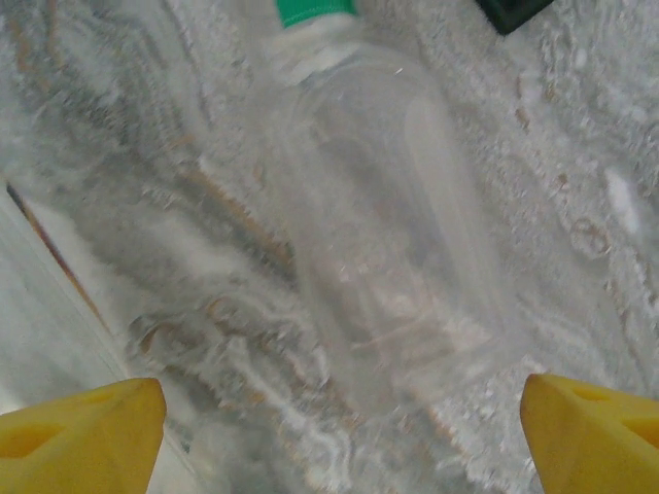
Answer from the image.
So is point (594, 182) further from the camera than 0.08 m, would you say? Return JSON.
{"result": true}
